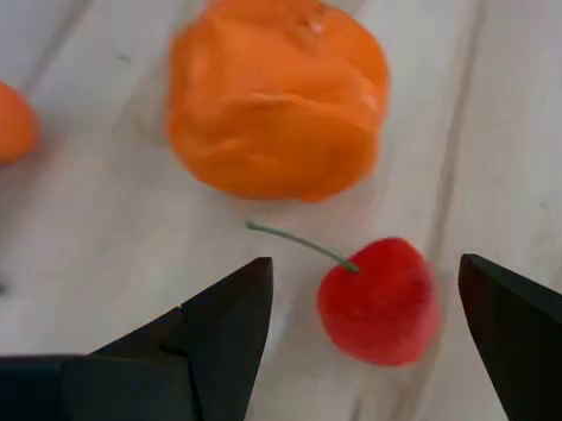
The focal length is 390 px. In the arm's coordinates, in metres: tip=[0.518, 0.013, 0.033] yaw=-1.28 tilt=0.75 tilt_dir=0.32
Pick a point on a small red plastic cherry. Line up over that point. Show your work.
Small red plastic cherry: pixel (378, 301)
Spot straight below the gripper: (373, 282)
Offset right in the picture ≈ 0.001 m
Offset up in the picture ≈ -0.006 m
Picture right, in the arm's axes = (cos(yaw), sin(yaw)) = (cos(-1.28), sin(-1.28)) = (0.287, -0.958)
Picture up, in the arm's axes = (-sin(yaw), cos(yaw)) = (0.958, 0.287)
Move = offset right · picture right + offset up · picture up = 0.001 · (0.287, -0.958) + (-0.006) · (0.958, 0.287) = (-0.005, -0.003) m
Goal = tip + move = (0.518, 0.013) + (-0.005, -0.003) = (0.513, 0.010) m
Length of the move = √((-0.005)² + (-0.003)²) = 0.006 m
Lined up before moving (within 0.02 m)? 0.006 < 0.02, so yes
